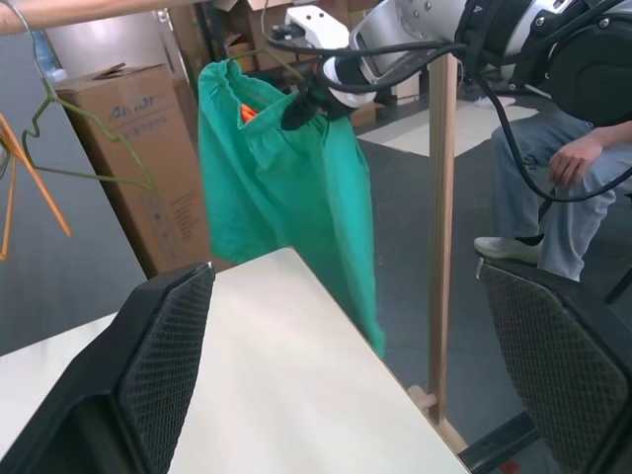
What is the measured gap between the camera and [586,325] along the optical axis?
0.07m

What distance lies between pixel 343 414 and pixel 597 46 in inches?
11.87

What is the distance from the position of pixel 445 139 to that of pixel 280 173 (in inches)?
11.72

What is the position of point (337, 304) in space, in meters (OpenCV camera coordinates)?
(0.022, 0.070, 0.415)

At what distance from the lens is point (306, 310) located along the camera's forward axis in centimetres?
41.3

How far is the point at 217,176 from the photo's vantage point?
0.57m

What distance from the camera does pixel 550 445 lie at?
7.5 cm

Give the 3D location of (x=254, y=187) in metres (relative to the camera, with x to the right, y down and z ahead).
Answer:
(-0.087, -0.074, 0.552)

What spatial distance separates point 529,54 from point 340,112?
190 mm

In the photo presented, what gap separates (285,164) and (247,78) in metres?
0.13

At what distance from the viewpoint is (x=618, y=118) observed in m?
0.24

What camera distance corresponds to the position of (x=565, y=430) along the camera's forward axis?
7.0 centimetres

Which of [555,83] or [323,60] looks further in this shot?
[323,60]

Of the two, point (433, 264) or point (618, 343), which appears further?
point (433, 264)

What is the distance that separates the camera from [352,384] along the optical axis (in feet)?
1.06

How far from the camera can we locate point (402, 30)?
334 millimetres

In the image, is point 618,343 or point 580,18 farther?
point 580,18

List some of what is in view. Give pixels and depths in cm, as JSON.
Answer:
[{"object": "wooden post", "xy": [441, 197], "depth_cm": 70.5}, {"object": "seated person", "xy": [574, 158], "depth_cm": 99.6}]
